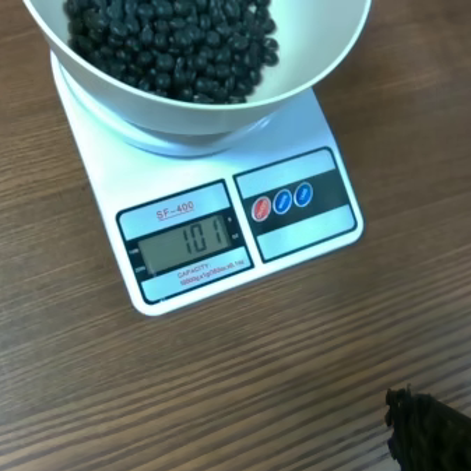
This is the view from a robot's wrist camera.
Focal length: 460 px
Report the horizontal and vertical correction that brings the gripper in line with the bowl at pixel x=319, y=27. Report lengths in cm. Answer in JSON. Positive means right and up.
Answer: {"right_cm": 6.9, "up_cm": 7.4}
Tool tip moves 10 cm along its heading. Still short of the display afterwards? Answer in JSON.
Answer: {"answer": true}
The bowl at pixel x=319, y=27 — how far ahead of the fingertips along the approach axis in cm? Answer in JSON.
Answer: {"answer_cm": 20.2}
In the direction the gripper is pointing, how far off is the scale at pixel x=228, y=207 in cm? Answer in JSON.
Answer: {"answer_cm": 18.1}
Relative to where the hand is now, is the blue button at pixel x=303, y=190 left or right? Answer in JSON.
Answer: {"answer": "right"}
The scale on the left side of the tool? Answer in JSON.
Answer: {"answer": false}
How much more forward travel do the fingers need to be level with the blue button at pixel x=303, y=190 in cm? Answer in JSON.
Answer: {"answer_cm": 19.5}
